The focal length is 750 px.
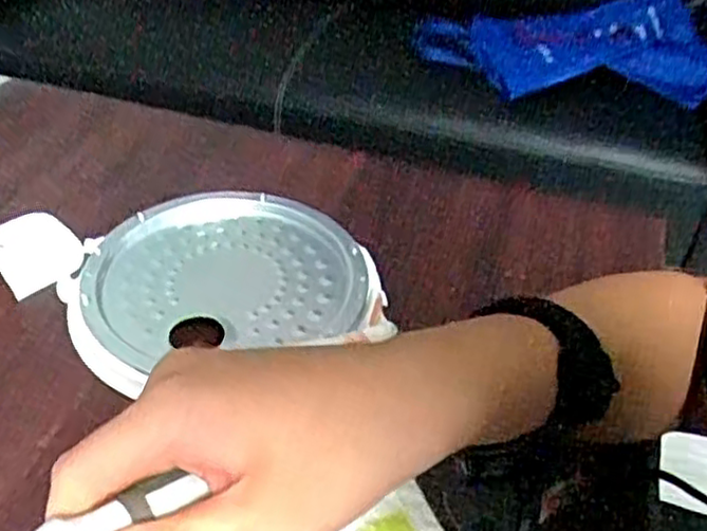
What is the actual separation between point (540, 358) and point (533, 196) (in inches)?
13.15

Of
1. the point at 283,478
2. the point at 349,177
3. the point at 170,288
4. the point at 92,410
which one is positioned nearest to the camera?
the point at 283,478

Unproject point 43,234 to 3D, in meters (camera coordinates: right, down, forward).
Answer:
(-0.227, -0.023, 0.536)

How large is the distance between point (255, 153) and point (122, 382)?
0.341 meters

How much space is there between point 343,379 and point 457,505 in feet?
0.457

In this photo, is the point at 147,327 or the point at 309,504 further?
the point at 147,327

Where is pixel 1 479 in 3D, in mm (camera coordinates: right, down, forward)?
(-193, 117, 399)

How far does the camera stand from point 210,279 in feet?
1.612

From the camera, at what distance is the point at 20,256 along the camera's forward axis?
0.515m

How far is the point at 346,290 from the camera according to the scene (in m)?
0.486

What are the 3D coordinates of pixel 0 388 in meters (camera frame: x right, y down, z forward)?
(-0.211, 0.074, 0.436)

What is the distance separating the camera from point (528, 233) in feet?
2.115

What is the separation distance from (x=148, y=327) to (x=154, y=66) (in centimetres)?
34.1

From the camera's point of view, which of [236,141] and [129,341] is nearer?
[129,341]

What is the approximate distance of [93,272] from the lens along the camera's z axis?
476 millimetres

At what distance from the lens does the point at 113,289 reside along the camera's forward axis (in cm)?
47.1

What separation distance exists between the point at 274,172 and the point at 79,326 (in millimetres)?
325

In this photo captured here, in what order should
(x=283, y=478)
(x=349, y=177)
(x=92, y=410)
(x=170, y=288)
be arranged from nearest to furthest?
(x=283, y=478)
(x=92, y=410)
(x=170, y=288)
(x=349, y=177)

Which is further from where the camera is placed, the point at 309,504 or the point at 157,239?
the point at 157,239

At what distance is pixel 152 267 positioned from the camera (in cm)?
49.8

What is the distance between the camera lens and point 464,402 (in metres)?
0.259

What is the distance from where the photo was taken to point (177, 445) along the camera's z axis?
213 mm
